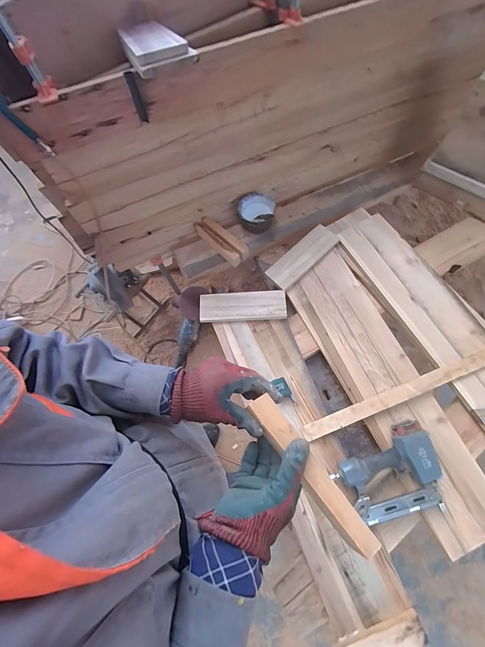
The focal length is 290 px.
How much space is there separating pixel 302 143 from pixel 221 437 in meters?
1.265

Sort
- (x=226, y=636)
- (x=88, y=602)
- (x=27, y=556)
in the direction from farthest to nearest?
(x=226, y=636) > (x=88, y=602) > (x=27, y=556)

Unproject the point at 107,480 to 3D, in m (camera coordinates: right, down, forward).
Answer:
(-0.125, 0.146, 0.270)

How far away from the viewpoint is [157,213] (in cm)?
104.1

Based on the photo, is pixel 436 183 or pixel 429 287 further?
pixel 436 183

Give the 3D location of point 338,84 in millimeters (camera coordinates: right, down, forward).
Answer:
(298, -738, 916)

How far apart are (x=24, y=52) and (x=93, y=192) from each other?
0.313 meters

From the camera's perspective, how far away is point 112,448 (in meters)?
0.319

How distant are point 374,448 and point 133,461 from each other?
0.827 metres

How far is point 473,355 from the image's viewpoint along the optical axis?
0.874 metres

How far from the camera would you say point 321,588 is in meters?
0.720

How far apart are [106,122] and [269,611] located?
177.9 cm

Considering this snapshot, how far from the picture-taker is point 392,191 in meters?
1.182

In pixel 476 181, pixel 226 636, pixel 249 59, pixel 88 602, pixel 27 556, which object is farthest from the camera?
pixel 476 181

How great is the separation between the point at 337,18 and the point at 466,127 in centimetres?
55.5

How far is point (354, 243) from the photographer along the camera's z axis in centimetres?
104.9

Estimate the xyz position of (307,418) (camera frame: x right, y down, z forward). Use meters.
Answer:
(0.196, 0.290, 0.880)

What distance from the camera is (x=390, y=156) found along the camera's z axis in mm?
1246

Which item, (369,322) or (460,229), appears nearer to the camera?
(369,322)

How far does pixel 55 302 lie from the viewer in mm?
1724

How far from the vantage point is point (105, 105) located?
2.491ft

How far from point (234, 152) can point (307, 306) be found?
561mm

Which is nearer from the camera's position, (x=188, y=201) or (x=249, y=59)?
(x=249, y=59)
